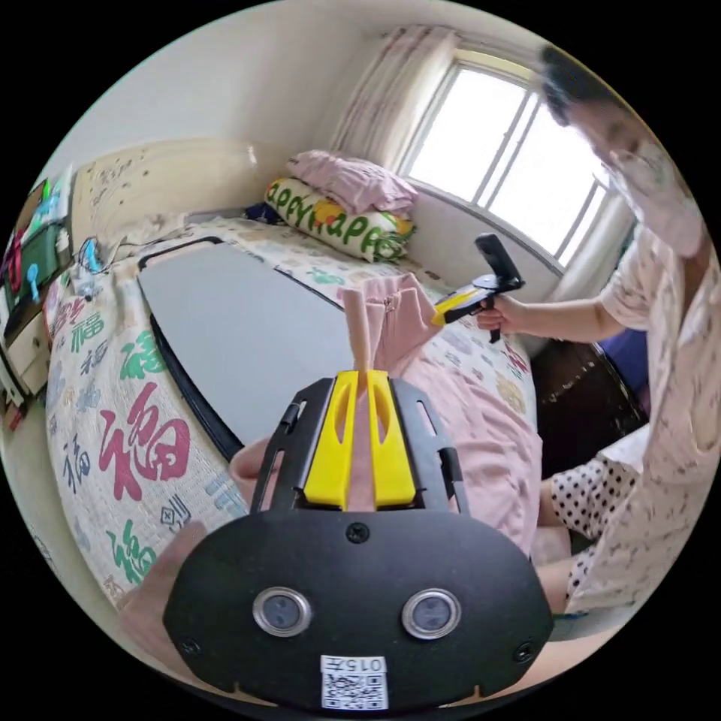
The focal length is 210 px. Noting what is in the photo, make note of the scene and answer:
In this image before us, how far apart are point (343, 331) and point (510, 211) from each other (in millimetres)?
1492

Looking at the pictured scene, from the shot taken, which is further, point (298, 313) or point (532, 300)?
point (532, 300)

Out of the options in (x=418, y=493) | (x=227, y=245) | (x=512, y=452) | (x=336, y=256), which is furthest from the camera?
(x=336, y=256)

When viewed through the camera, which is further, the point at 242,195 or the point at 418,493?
the point at 242,195

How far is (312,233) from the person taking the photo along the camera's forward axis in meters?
1.00

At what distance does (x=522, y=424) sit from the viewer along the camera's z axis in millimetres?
497

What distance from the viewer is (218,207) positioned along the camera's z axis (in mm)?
917

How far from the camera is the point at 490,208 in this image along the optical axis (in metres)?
1.03

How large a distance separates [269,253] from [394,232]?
66.7cm

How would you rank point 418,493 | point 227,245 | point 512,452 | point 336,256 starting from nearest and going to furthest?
1. point 418,493
2. point 512,452
3. point 227,245
4. point 336,256

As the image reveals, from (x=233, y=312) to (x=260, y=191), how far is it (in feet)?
4.34

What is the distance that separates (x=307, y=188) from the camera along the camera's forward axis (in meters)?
0.93

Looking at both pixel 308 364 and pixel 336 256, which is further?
pixel 336 256

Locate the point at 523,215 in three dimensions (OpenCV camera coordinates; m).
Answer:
(1.071, -1.022, 0.945)

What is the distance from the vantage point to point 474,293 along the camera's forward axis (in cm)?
32.0

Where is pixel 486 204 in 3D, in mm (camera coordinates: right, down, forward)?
(817, -1096, 1019)

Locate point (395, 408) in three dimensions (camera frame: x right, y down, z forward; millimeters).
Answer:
(14, 19, 95)

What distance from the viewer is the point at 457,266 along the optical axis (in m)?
1.18

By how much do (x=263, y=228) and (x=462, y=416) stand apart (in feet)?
4.25

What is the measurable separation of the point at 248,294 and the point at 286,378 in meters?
0.31

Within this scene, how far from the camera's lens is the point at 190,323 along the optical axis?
14.64 inches

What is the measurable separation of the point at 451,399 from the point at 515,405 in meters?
0.33

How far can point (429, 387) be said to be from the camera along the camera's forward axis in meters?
0.46
